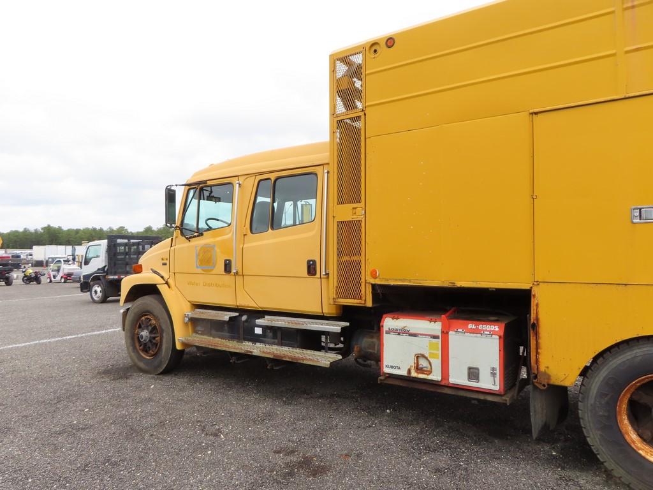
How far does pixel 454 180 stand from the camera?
3.26 meters

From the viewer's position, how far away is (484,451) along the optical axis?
335cm

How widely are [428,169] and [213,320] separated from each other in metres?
3.27

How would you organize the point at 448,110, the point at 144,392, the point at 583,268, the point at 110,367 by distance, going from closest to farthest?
the point at 583,268 → the point at 448,110 → the point at 144,392 → the point at 110,367

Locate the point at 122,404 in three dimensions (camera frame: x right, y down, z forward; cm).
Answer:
(-220, 172, 450)

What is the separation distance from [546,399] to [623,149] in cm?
182

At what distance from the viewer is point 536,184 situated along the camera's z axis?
296cm

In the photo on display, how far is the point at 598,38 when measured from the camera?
279 centimetres

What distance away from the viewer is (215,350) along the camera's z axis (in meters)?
5.82

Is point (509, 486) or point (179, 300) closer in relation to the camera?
point (509, 486)

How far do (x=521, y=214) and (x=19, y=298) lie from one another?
20.9 metres

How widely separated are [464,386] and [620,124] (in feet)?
7.01

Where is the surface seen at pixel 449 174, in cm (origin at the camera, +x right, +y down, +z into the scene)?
(97, -55, 328)

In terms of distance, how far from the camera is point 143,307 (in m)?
5.71

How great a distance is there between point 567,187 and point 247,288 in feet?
10.9

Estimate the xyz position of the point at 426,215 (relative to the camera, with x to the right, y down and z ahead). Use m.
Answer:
(0.81, -0.24, 3.39)

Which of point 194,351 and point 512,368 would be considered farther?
point 194,351

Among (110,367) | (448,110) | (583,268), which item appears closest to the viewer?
(583,268)

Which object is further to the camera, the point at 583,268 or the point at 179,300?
the point at 179,300

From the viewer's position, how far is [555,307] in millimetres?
2900

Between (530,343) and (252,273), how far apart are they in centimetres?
290

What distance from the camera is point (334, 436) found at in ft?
12.1

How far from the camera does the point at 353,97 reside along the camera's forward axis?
3.89 metres
